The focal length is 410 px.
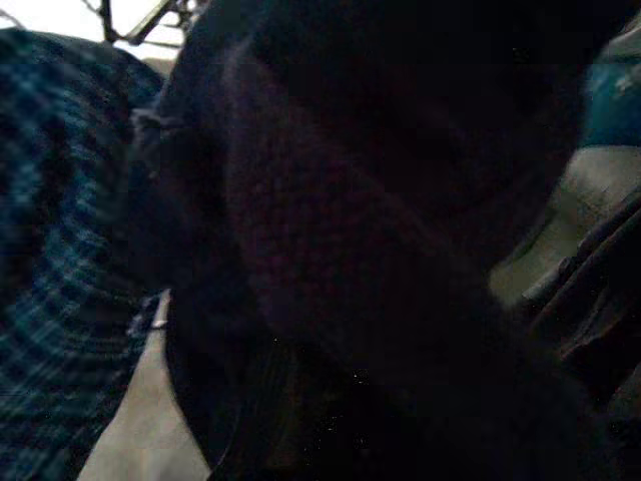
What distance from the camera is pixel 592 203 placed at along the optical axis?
1.520 ft

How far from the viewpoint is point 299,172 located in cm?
5.9

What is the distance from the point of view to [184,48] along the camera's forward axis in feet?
0.248

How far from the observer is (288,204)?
0.059 m

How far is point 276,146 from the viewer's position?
60 millimetres

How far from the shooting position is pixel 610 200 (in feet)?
1.450

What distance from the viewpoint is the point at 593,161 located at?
492 millimetres

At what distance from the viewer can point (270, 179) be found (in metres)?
0.060
